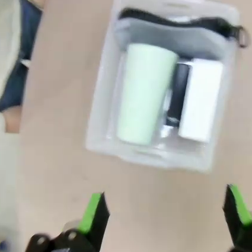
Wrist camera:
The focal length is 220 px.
how far away is the cup at pixel (x=143, y=93) from the box at pixel (x=201, y=100)
1) 96 mm
2) 156 mm
-> 1
depth of the point at (x=78, y=115)
1) 206 mm
2) 450 mm
-> 2
the depth at the cup at pixel (x=143, y=93)?
1) 347 mm
2) 1603 mm
3) 745 mm
-> 1
Is the point at (x=188, y=104) more than 190 mm from where the picture was taken?
1) Yes
2) No
-> 1
The point at (x=49, y=218) closer than the box at pixel (x=201, y=100)?
1) Yes
2) No
-> 2
At what distance from the camera does the black stapler at pixel (x=179, y=93) appear?
1) 348 mm
2) 1607 mm
3) 748 mm
4) 3450 mm
-> 1
depth of the point at (x=14, y=190)
1) 355 mm
2) 1493 mm
3) 728 mm
-> 2
